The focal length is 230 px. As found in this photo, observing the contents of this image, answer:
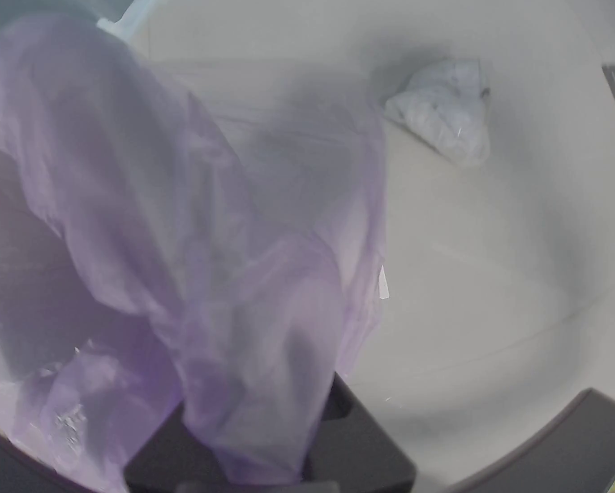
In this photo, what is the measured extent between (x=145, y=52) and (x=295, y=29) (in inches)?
11.86

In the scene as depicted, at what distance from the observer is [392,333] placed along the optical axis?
279 millimetres

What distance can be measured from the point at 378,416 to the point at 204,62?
589mm

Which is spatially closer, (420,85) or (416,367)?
(420,85)

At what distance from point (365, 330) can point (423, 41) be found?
372 mm

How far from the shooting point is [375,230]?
0.267 meters

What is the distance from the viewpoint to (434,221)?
0.252 metres

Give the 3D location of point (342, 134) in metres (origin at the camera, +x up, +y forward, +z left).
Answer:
(0.130, 0.254, -0.044)

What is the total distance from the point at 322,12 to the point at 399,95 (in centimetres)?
18.5

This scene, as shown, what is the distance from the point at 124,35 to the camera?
0.887 ft

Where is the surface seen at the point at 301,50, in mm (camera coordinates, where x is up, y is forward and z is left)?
(255, 241, -1)

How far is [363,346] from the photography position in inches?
11.28

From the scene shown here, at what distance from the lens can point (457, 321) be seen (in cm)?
26.2

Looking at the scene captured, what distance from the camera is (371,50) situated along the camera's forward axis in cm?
22.8

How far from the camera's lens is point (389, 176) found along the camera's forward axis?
254 millimetres

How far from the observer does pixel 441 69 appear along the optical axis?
186mm

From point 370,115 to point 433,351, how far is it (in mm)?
298

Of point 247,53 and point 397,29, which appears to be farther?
point 247,53

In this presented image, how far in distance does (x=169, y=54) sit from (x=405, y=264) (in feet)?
1.607

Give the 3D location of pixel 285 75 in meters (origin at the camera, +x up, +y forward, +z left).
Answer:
(0.220, 0.250, 0.023)

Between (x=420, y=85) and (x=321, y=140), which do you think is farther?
(x=321, y=140)
